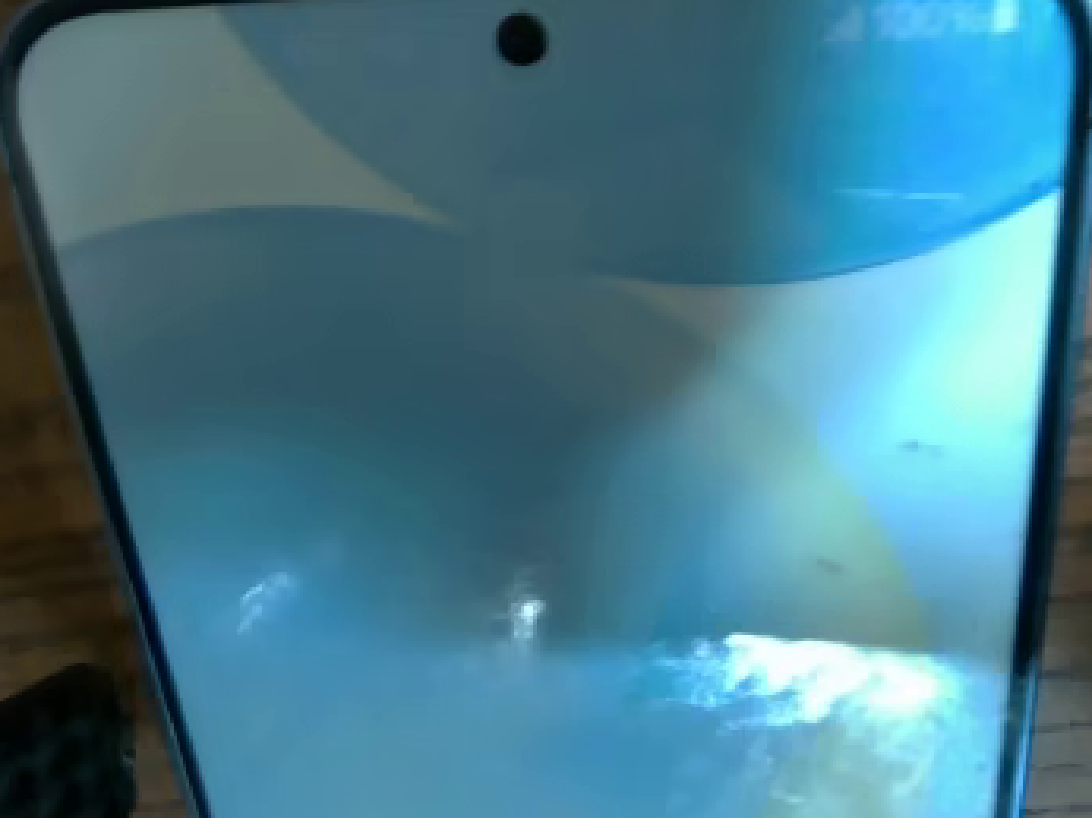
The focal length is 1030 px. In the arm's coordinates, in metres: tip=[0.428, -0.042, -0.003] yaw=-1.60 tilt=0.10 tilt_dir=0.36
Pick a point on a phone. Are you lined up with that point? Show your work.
Phone: at (557, 247)
Spot straight below the gripper: (607, 722)
Offset right in the image ≈ -0.003 m
Offset up in the image ≈ 0.047 m
Image right, in the arm's axes = (cos(yaw), sin(yaw)) = (cos(-1.60), sin(-1.60)) = (-0.029, -1.000)
Image up, in the arm's axes = (-sin(yaw), cos(yaw)) = (1.000, -0.029)
Move = offset right × image right + offset up × image up = -0.003 × (-0.029, -1.000) + 0.047 × (1.000, -0.029) = (0.047, 0.002) m
Goal = tip + move = (0.428, -0.042) + (0.047, 0.002) = (0.475, -0.040) m
Length of the move = √(0.047² + 0.002²) = 0.047 m
Lined up (within 0.02 m)? 0.047 ≥ 0.02, so no
